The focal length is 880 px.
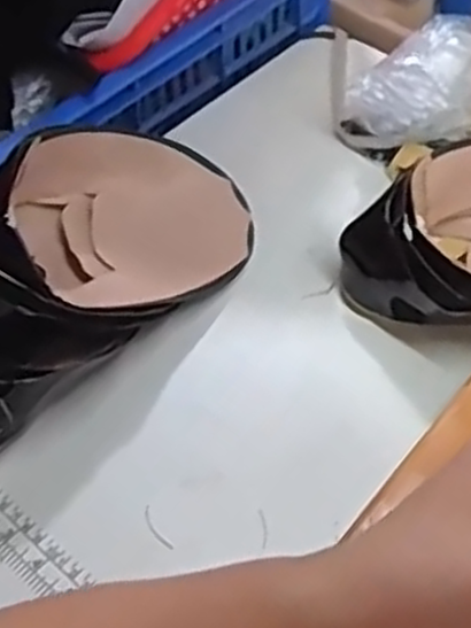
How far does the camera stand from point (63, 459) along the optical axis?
526mm

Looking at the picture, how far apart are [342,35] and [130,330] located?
1.203 feet

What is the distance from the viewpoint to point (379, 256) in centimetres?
55.2

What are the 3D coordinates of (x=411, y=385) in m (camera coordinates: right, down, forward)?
(0.108, 0.044, 0.544)

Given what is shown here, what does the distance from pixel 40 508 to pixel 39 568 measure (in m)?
0.035

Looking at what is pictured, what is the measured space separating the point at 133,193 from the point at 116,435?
17.3 cm

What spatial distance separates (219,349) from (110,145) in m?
0.157

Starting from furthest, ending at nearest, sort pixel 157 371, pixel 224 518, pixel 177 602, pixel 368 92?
pixel 368 92
pixel 157 371
pixel 224 518
pixel 177 602

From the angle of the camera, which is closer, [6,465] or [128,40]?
[6,465]

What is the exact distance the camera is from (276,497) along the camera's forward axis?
503 millimetres

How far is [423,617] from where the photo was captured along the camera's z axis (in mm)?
306

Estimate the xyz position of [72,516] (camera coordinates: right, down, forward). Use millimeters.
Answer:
(-92, 115, 504)

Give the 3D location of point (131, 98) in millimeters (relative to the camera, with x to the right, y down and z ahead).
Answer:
(-78, -162, 660)

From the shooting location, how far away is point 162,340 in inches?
22.83

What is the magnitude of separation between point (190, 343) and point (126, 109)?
218mm

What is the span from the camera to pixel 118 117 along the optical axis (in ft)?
2.210

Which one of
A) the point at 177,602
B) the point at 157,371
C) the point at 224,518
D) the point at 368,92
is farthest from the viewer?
the point at 368,92

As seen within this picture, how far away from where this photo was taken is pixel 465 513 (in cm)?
30.9

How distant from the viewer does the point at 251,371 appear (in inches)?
22.09

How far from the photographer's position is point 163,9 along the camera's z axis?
2.125 ft

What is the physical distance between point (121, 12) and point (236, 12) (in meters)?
0.112

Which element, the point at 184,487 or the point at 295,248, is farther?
the point at 295,248
